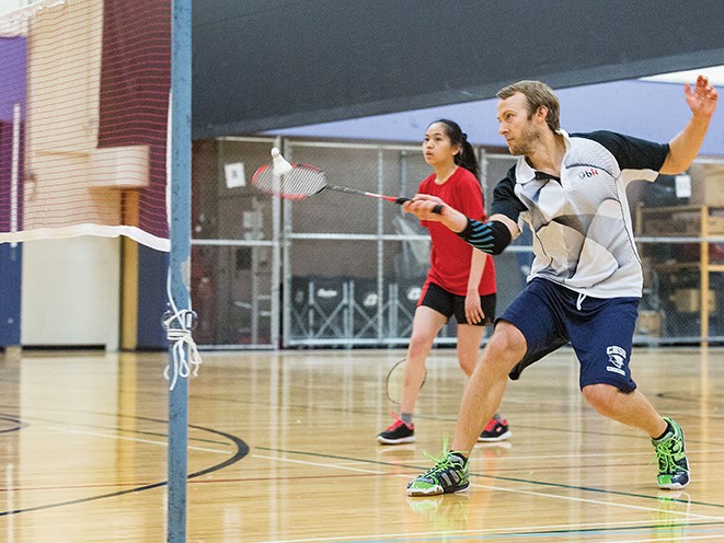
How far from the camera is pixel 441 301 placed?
7.64 meters

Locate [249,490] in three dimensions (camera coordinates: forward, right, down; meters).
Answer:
(5.49, -0.48, 0.94)

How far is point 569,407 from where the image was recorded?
422 inches

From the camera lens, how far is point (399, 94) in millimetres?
12522

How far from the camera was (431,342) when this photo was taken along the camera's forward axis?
24.7 ft

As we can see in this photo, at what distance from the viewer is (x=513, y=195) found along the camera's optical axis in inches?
212

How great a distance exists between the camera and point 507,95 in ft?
17.5

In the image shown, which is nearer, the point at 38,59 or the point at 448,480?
the point at 448,480

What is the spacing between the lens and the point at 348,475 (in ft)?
19.8

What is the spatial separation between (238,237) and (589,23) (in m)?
11.4

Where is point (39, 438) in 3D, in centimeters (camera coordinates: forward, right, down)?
(778, -195, 101)

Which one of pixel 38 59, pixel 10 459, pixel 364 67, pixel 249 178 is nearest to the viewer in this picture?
pixel 10 459

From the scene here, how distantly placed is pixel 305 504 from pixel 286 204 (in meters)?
16.6

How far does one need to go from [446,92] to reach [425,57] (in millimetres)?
396

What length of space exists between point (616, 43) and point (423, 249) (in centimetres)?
1198

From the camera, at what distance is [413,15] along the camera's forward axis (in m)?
12.1

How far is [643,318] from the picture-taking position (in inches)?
928

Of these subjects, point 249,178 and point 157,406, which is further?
point 249,178

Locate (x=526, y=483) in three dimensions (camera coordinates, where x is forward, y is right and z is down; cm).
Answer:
(585, 75, 97)

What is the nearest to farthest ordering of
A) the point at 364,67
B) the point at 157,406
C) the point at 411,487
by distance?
the point at 411,487, the point at 157,406, the point at 364,67

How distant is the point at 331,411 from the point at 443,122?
3.34 metres

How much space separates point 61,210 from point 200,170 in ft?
45.3

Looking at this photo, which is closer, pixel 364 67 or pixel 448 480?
pixel 448 480
